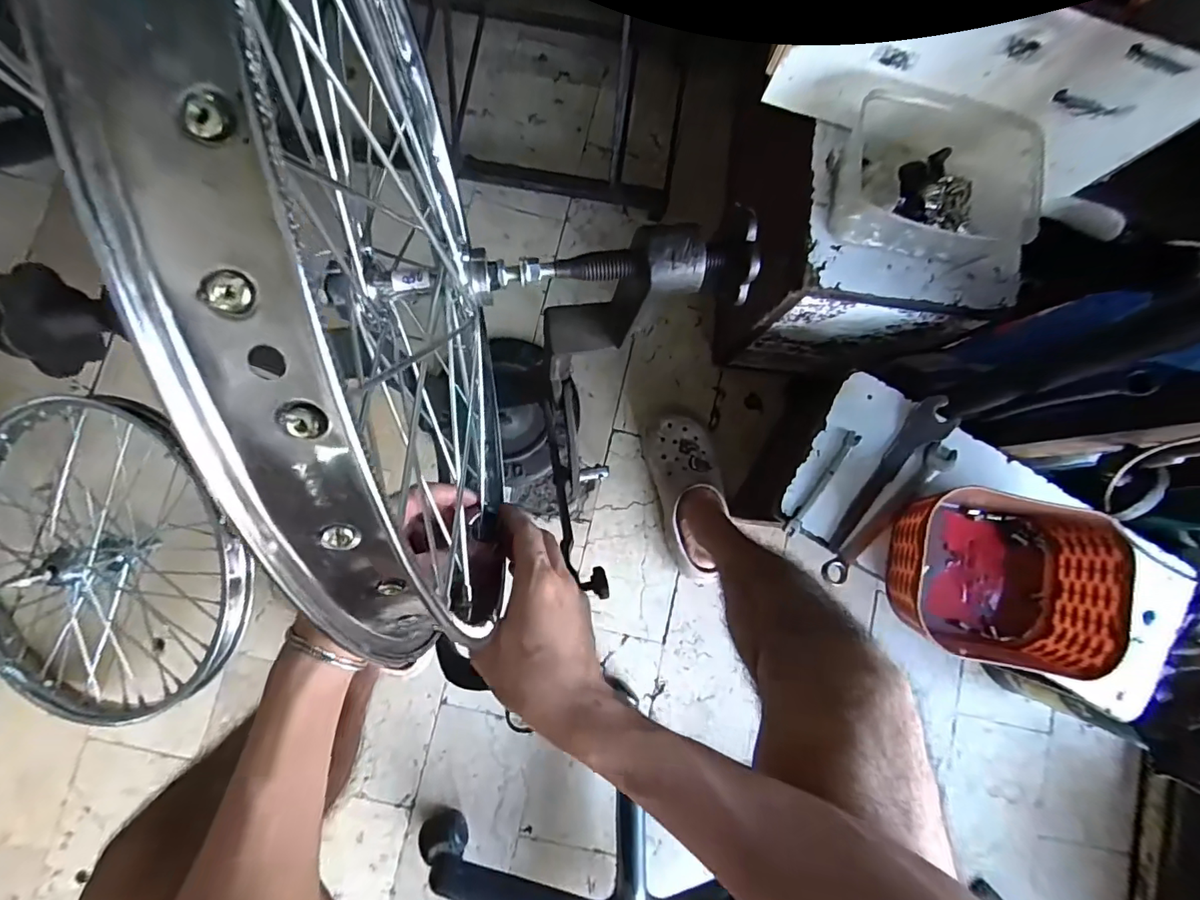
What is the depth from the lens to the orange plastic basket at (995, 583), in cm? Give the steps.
Opposite edges: (886, 558), (1132, 606)
Actual size across the line of sight ≈ 25.5 cm
Size in the image = √((1132 - 886)² + (606 - 558)²) = 251 px
Focal length ≈ 500 px
Distance = focal length × actual size / size in the image = 500 × 25.5 / 251 = 50.8 cm
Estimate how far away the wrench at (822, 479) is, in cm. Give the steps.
Opposite edges: (855, 433), (786, 534)
Actual size across the line of sight ≈ 13.4 cm
Size in the image = √((855 - 786)² + (534 - 433)²) = 122 px
Distance = focal length × actual size / size in the image = 500 × 13.4 / 122 = 54.9 cm
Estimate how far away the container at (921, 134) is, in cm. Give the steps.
Opposite edges: (835, 176), (1044, 175)
Actual size across the line of sight ≈ 20.5 cm
Size in the image = √((1044 - 835)² + (176 - 175)²) = 209 px
Distance = focal length × actual size / size in the image = 500 × 20.5 / 209 = 49.0 cm
